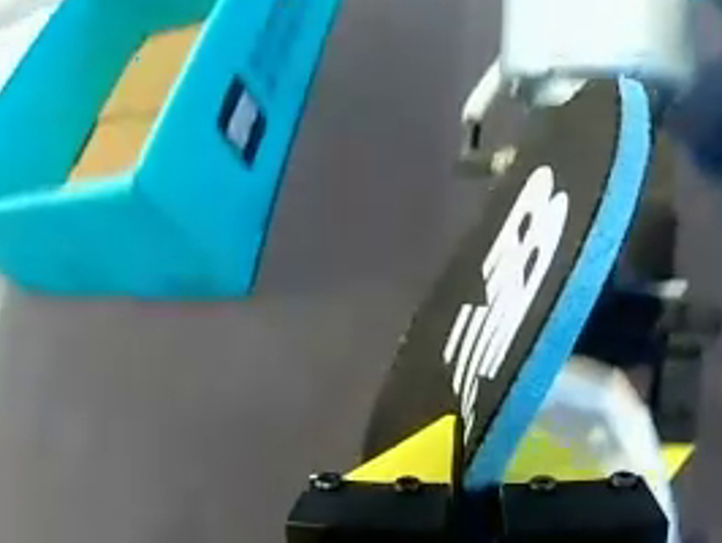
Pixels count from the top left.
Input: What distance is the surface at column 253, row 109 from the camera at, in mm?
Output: 433 mm
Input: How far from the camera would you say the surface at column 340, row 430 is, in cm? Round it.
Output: 35 cm
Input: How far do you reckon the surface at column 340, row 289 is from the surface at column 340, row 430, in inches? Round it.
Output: 4 in
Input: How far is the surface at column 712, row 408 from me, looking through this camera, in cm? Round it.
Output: 28 cm
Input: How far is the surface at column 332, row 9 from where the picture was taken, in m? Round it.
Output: 0.56 m
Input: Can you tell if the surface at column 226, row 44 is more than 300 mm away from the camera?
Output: yes
